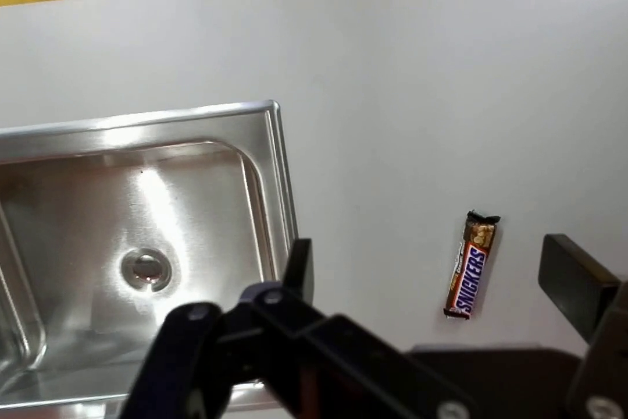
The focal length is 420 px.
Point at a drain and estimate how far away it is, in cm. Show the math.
Pixel: (145, 265)
Edges: (121, 270), (170, 270)
Apparent size = 170 − 121 = 49 px
True size ≈ 6.7 cm
Depth = focal length × true size / apparent size = 420 × 6.7 / 49 = 57.4 cm
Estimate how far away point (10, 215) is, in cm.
56.4
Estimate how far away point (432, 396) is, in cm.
7.2
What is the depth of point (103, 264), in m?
0.59
